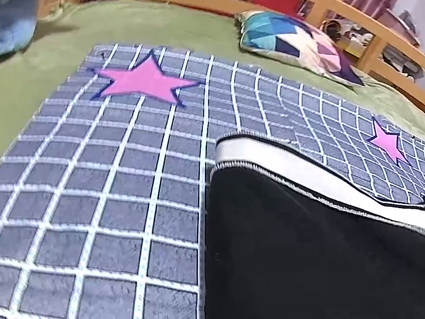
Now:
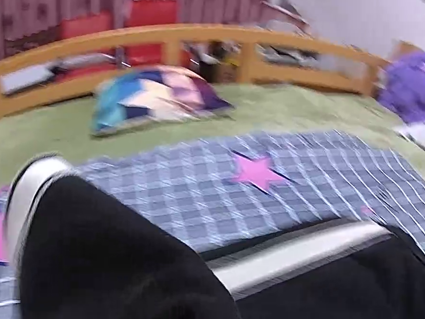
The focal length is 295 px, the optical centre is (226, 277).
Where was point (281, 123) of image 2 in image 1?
[393, 116]
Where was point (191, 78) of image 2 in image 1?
[330, 42]
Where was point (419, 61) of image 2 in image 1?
out of view
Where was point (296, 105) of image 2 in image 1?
[403, 109]
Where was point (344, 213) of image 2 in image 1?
out of view
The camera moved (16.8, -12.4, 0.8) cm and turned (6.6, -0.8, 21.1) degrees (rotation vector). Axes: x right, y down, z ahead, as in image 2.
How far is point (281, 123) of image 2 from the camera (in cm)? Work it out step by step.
Match in image 1: (393, 116)
Lens distortion: too large to triangulate
Depth ~ 73.0 cm
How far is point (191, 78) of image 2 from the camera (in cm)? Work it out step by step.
Match in image 1: (330, 42)
Lens distortion: too large to triangulate
Depth ~ 71.6 cm
